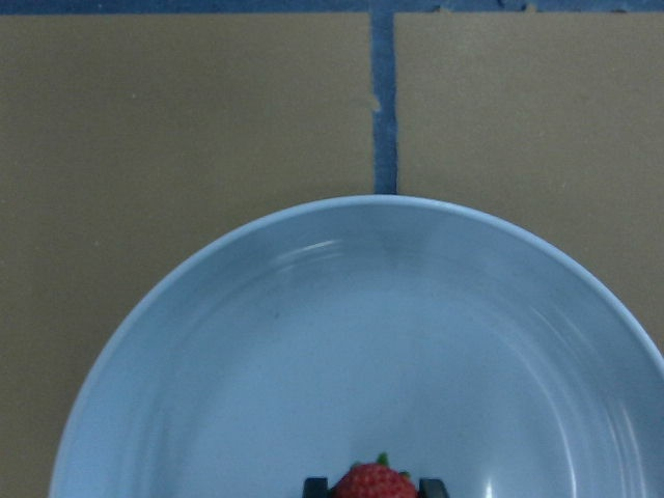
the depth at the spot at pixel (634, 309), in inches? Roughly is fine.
7

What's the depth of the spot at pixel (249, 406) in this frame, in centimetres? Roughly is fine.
17

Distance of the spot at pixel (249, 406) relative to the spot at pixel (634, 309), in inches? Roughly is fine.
6

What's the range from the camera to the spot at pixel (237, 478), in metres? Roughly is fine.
0.17

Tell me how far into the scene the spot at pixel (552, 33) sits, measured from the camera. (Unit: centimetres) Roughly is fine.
19

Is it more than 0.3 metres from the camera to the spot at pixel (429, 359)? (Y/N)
N.

